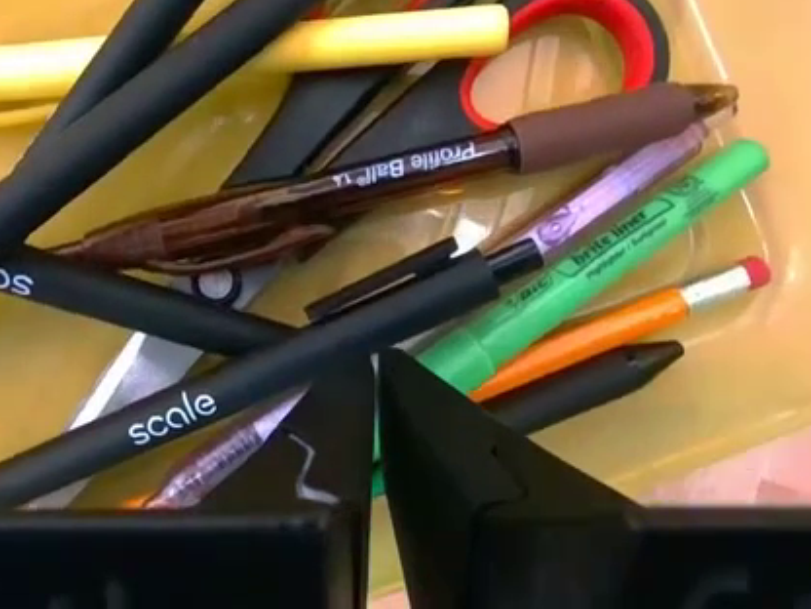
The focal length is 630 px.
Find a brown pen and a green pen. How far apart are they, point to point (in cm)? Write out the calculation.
Brown pen: pixel (229, 229), depth ≈ 12.8 cm
Green pen: pixel (472, 352), depth ≈ 13.2 cm
Offset across the image ≈ 5.6 cm
Depth offset = 13.2 - 12.8 = 0.4 cm
Total distance = √(offset across the image² + depth offset²) = √(5.6² + 0.4²) = 5.6 cm
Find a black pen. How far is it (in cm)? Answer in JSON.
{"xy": [143, 108], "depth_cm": 11.4}
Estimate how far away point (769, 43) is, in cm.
14.5
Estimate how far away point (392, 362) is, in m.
0.10
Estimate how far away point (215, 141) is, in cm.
14.3
